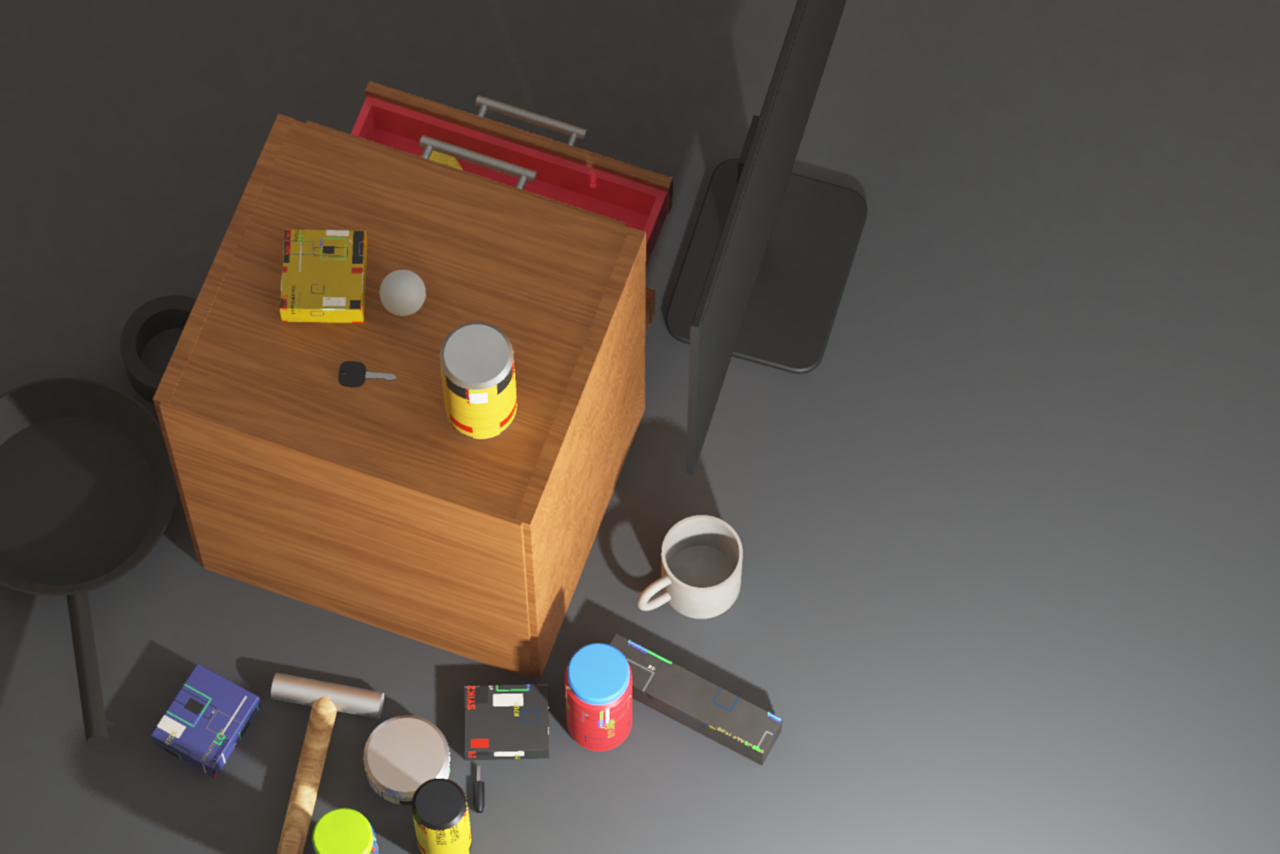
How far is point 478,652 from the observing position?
403.8 cm

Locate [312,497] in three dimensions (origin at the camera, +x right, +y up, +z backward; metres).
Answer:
(-0.309, -0.066, -3.794)

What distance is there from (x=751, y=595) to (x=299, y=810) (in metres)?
0.509

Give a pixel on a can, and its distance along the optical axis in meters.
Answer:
(478, 380), 3.590 meters

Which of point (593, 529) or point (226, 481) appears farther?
point (593, 529)

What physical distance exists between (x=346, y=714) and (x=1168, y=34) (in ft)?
3.807

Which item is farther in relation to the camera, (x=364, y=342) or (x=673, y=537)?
(x=673, y=537)

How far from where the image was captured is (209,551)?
404.7 centimetres

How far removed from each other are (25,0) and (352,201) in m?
0.732

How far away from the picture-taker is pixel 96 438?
4.154m

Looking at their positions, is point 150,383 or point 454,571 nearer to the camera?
point 454,571

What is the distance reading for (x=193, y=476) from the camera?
3.859 metres

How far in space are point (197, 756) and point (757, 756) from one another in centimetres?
55.6

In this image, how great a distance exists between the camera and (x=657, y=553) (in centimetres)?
410.9

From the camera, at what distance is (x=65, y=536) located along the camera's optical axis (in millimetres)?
4111

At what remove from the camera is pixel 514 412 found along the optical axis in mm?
3695

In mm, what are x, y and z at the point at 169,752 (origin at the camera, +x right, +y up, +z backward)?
(-470, -325, -4022)

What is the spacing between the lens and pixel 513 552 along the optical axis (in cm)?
373.8
